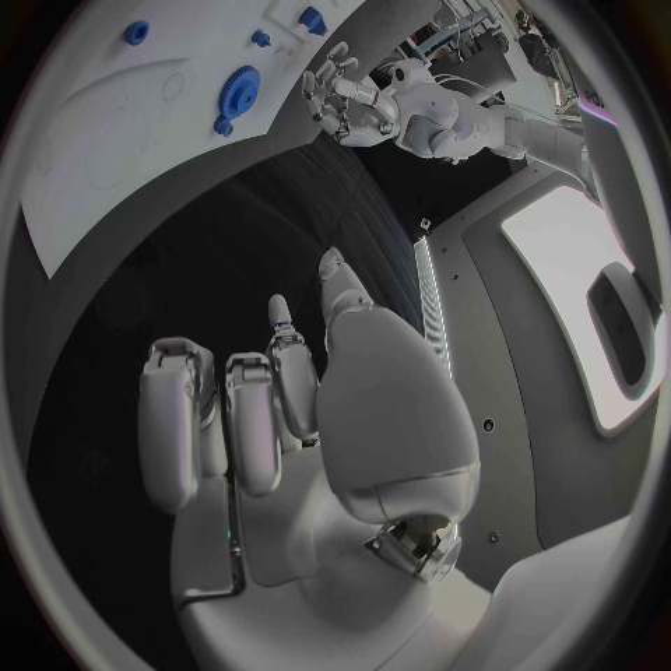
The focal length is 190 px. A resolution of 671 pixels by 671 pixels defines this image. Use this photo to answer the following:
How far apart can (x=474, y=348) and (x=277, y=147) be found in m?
1.757

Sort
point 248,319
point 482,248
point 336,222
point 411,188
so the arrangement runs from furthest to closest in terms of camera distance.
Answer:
point 411,188 → point 482,248 → point 336,222 → point 248,319

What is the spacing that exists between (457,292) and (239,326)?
6.785ft

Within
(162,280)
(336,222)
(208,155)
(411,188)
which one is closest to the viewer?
(208,155)

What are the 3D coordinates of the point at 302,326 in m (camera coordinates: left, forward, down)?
(0.106, 0.717, -0.026)

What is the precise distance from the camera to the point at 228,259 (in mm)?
562

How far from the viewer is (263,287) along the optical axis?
2.095ft

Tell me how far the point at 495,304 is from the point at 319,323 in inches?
64.99

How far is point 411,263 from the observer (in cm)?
223.5

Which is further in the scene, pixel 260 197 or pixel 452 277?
pixel 452 277

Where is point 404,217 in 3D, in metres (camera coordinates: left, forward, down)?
(-1.163, 2.601, -1.477)

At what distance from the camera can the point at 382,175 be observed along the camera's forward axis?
222.9 centimetres

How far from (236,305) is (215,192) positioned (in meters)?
0.393

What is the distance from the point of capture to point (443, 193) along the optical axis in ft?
6.992

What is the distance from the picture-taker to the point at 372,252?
1.388 metres

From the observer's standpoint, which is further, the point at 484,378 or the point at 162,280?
the point at 484,378

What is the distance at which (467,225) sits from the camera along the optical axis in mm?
1957

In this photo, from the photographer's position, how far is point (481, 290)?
1496 millimetres

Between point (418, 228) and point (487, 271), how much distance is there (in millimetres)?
1467

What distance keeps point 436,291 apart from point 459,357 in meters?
0.817

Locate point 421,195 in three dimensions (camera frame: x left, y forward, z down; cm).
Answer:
(-132.2, 226.4, -162.9)

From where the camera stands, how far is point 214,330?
1.589ft

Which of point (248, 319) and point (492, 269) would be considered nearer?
point (248, 319)
